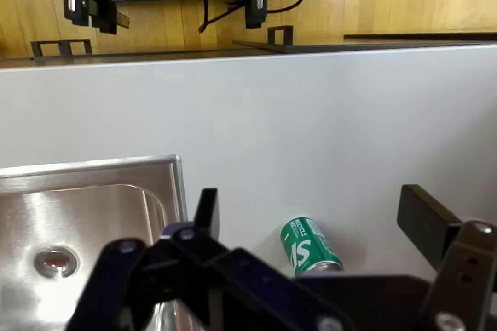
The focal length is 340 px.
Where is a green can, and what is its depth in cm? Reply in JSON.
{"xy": [309, 243], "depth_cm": 41.8}
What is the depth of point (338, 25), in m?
1.37
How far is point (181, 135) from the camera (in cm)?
41.4
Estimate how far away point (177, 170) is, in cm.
42.7
